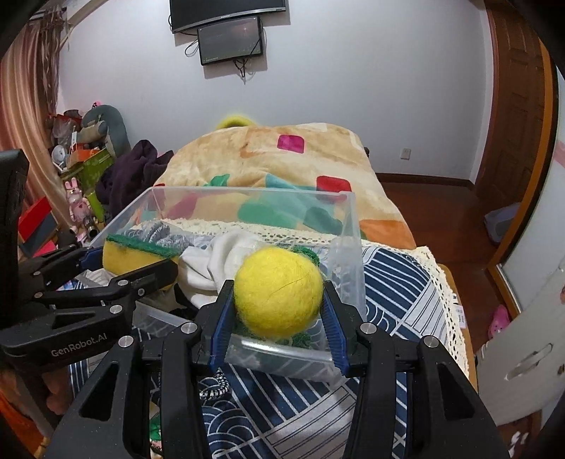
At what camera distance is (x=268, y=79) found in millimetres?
1123

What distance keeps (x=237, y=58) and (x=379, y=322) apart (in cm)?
144.1

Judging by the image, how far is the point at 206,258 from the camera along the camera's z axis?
16.4 centimetres

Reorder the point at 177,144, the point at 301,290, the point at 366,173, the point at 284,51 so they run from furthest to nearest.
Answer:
1. the point at 177,144
2. the point at 284,51
3. the point at 366,173
4. the point at 301,290

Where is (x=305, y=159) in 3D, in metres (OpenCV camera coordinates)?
(0.082, -0.209, 0.576)

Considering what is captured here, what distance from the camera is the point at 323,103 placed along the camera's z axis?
3.994ft

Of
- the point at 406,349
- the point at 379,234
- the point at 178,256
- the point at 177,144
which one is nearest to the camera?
the point at 406,349

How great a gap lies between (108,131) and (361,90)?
1.82 metres

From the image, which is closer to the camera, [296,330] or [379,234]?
[296,330]

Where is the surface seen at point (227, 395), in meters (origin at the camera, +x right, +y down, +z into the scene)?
(-0.037, 0.122, 0.130)

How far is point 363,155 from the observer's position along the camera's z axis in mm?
650

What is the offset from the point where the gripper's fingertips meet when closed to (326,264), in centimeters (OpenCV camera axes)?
(5.2, -0.5, 9.8)

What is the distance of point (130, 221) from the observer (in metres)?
0.22

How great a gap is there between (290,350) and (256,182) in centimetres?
43.1

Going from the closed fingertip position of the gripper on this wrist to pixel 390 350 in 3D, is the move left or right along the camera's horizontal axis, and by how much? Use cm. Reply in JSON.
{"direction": "right", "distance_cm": 3.8}

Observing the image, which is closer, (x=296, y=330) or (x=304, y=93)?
(x=296, y=330)

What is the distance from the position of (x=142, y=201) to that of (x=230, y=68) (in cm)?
131.0

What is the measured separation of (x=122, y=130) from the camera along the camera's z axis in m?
1.22

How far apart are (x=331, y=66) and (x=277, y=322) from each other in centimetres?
148.4

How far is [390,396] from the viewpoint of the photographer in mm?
42

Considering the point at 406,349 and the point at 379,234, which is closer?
the point at 406,349

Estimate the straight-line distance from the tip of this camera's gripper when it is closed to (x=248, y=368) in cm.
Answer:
7.5

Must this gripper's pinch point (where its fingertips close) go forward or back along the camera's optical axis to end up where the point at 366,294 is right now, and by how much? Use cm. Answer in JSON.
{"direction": "forward", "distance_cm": 6.2}

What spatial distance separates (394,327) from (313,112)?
1.42m

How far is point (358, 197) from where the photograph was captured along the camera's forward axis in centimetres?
45.3

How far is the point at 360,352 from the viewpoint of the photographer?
2.56 inches

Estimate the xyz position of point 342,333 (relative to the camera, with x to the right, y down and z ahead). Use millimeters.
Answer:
(25, 37, 74)
